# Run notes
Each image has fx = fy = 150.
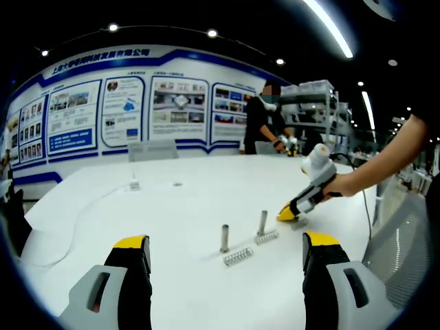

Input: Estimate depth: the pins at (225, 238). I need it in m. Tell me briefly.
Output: Depth: 0.22 metres.
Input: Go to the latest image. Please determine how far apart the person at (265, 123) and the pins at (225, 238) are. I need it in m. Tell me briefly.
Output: Somewhere around 1.49 metres.
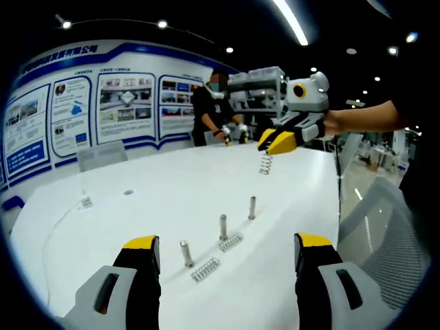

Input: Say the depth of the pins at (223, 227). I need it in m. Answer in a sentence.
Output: The pins at (223, 227) sit about 0.26 metres away.
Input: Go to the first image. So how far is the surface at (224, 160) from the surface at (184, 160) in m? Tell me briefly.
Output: Somewhere around 0.30 metres.
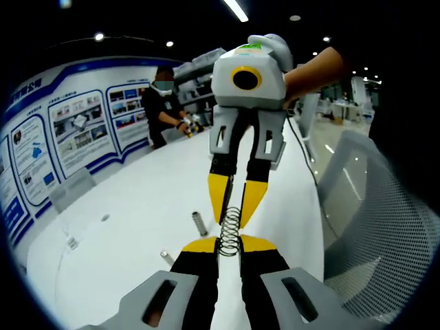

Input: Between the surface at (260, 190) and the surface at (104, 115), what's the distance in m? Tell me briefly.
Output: About 2.42 metres, straight-line.
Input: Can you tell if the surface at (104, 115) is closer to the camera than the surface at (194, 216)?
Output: no
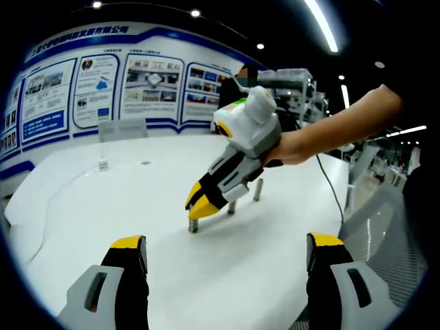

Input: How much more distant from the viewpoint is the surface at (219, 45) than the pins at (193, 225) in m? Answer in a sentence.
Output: I'd say 1.83 metres.
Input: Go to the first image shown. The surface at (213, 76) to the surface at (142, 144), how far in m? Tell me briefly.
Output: Close to 1.88 metres.
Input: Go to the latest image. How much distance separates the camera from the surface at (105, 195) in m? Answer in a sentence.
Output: The camera is 0.27 metres from the surface at (105, 195).
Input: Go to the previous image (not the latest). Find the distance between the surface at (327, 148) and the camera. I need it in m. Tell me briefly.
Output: Maybe 2.28 metres.
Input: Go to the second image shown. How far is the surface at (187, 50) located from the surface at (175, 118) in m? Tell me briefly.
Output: Roughly 1.43 metres.
